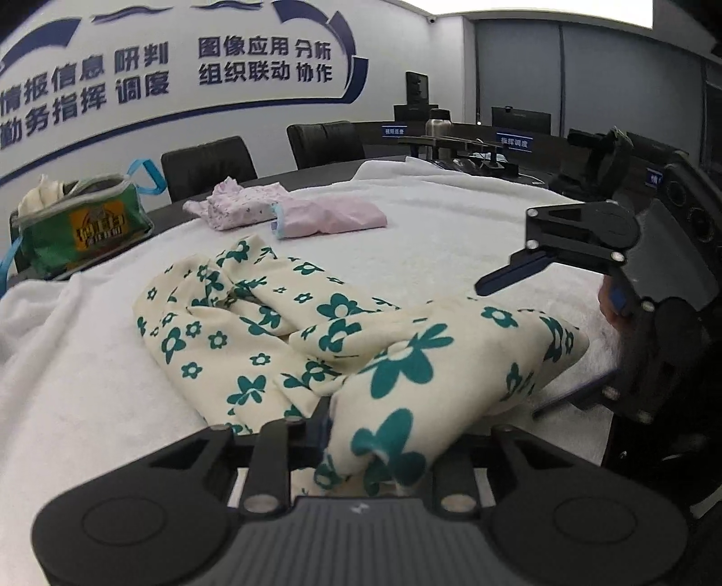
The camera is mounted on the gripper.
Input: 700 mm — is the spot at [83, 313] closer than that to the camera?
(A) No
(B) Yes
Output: (B) Yes
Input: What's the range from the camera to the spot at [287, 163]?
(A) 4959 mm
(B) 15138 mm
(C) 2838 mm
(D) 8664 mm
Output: (C) 2838 mm
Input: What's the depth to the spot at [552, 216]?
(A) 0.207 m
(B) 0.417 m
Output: (A) 0.207 m
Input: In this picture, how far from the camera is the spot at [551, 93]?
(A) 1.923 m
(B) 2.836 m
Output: (B) 2.836 m
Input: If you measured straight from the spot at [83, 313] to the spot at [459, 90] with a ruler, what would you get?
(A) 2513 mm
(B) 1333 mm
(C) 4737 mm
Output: (C) 4737 mm
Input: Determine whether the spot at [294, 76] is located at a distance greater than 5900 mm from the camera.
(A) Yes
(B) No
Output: (B) No
